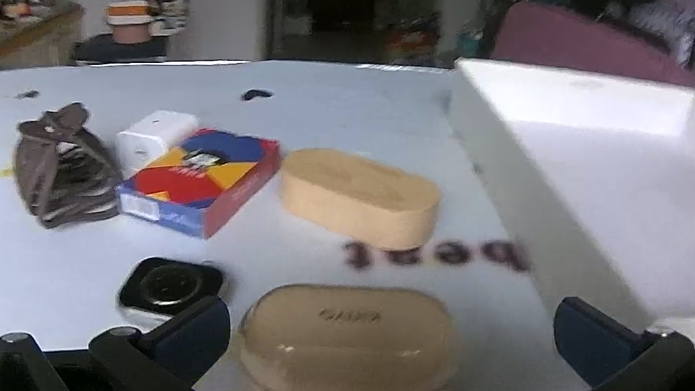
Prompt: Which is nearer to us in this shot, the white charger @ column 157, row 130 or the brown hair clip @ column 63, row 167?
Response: the brown hair clip

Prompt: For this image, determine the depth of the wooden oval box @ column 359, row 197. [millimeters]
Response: 249 mm

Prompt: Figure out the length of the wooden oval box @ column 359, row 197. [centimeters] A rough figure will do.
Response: 9 cm

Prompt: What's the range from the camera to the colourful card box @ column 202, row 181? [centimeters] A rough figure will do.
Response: 25 cm

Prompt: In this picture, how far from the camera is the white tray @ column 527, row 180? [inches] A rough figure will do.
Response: 10 in

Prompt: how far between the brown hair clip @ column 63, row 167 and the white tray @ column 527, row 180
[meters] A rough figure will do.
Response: 0.26 m

